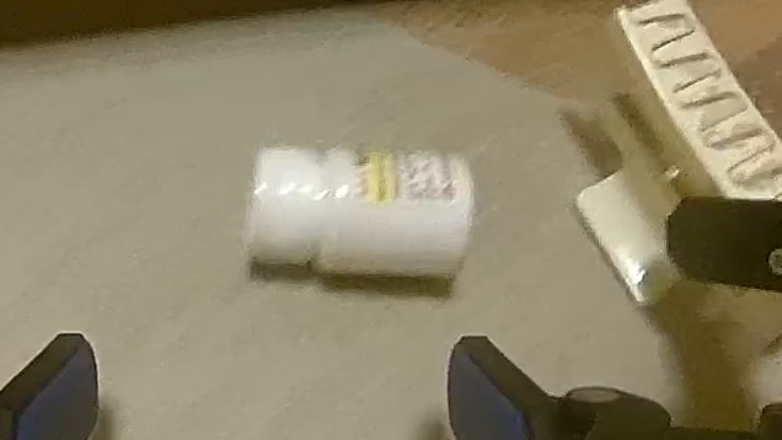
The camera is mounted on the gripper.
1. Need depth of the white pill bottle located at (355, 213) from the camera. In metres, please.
About 0.192m
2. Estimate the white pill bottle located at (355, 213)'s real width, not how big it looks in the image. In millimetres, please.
About 27mm
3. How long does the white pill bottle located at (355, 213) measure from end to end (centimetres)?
About 4.7cm
